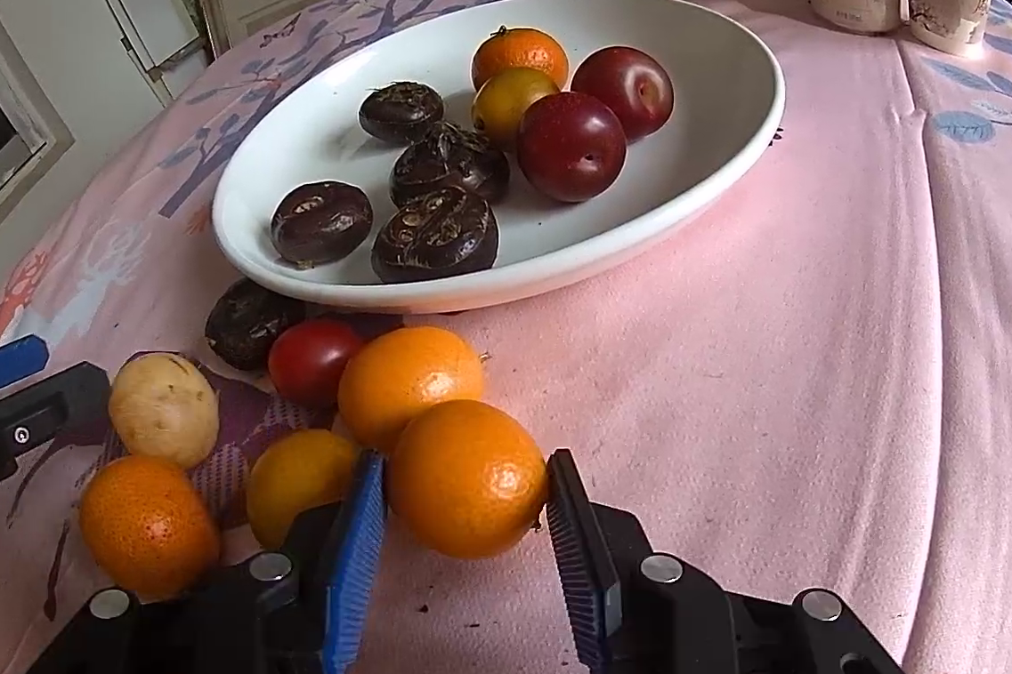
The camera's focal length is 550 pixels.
Question: The orange located at (466, 485): which way does the white plate located at (724, 71) have to move to get there, right or left?
1) right
2) left
Answer: 2

Question: The small red fruit located at (570, 144) is the target. Which way does the white plate located at (724, 71) have to move in the image to reach it, right or left?
1) left
2) right
Answer: 1

Question: Which way, up or down in the image, would the orange located at (466, 485) have to slide to end up at the white plate located at (724, 71)?
1) up
2) down
Answer: 1

